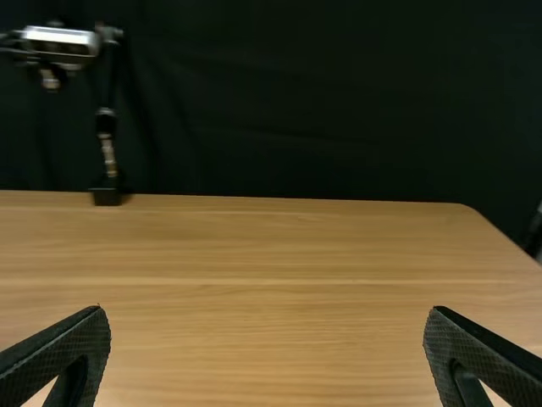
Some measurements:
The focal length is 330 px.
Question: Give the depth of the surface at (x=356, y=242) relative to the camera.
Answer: The depth is 52.6 centimetres.

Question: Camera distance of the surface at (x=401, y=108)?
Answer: Looks like 65.7 centimetres.

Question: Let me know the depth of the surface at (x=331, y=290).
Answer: 43.2 centimetres from the camera.

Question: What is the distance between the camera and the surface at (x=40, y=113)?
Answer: It's about 66.4 centimetres away.

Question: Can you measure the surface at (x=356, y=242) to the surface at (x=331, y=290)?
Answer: I get 12.3 centimetres.

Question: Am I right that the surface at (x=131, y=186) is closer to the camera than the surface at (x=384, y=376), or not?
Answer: Nope

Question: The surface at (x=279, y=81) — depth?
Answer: About 63.9 centimetres.

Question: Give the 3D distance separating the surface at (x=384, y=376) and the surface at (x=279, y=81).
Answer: Roughly 52.5 centimetres.

